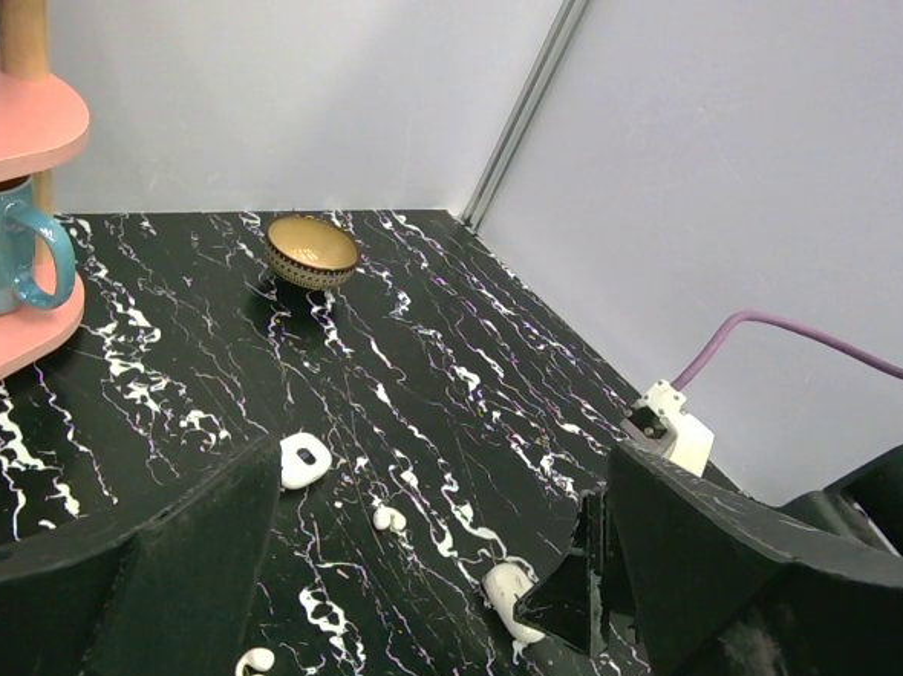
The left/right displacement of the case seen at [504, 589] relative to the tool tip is 4.6 cm right.
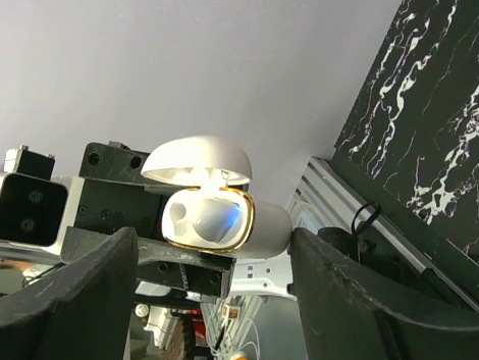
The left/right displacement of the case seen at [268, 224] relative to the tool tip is 1.9 cm right.
